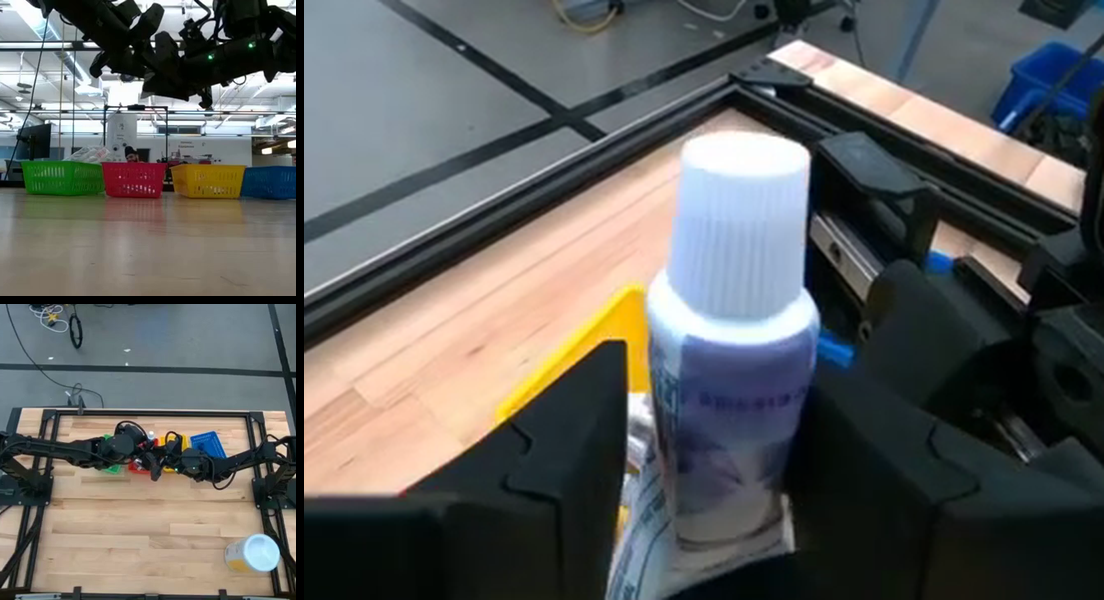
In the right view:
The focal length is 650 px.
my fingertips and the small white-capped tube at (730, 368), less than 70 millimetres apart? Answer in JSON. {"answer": true}
